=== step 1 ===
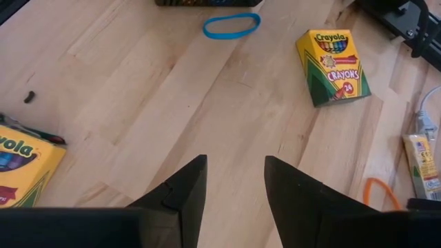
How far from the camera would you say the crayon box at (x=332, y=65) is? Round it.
11 in, roughly.
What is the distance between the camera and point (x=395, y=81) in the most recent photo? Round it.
It's 14 in away.
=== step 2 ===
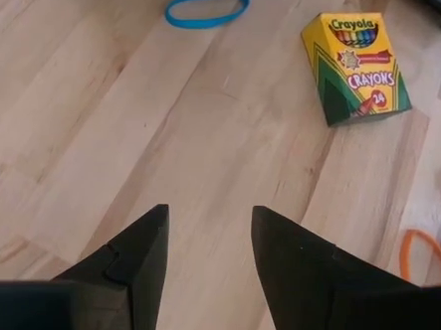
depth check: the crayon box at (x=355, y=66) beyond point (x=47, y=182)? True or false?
True.
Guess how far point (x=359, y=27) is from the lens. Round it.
Its depth is about 12 in.
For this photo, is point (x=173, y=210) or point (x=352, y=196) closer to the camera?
Point (x=173, y=210) is closer to the camera.
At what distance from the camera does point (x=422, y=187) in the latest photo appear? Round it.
Approximately 13 in.
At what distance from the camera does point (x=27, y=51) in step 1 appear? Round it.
8 in.
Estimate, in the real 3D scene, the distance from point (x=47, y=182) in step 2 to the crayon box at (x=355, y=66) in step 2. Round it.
Close to 10 in.
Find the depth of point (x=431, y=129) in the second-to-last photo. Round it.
That's 13 in.
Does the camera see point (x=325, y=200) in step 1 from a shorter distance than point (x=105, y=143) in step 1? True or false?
True.
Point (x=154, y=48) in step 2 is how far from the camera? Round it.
Close to 10 in.
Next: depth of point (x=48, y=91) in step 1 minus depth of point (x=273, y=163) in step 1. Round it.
Roughly 4 in farther from the camera.
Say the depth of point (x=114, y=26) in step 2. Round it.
Close to 10 in.
